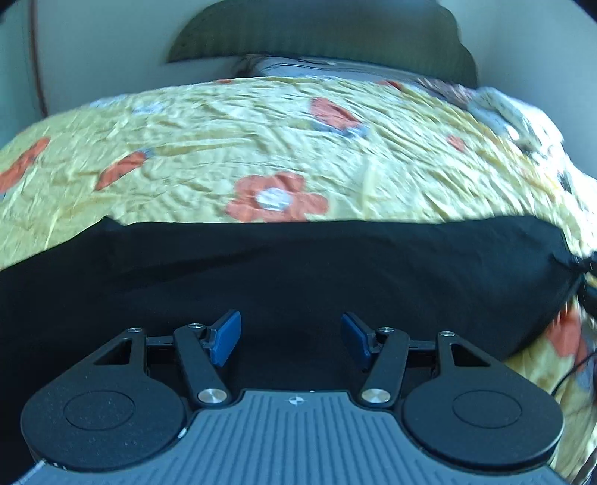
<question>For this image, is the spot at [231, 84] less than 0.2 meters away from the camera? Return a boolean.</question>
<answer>False</answer>
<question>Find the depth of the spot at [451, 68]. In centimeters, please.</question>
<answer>Somewhere near 135.8 centimeters.</answer>
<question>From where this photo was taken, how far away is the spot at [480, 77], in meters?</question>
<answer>The spot at [480, 77] sits about 1.466 meters away.</answer>
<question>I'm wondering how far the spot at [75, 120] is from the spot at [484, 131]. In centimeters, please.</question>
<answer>approx 97.0 centimeters</answer>
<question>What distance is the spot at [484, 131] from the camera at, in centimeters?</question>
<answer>About 56.1 centimeters from the camera.</answer>
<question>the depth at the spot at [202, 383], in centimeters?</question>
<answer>It's roughly 6.6 centimeters from the lens.</answer>
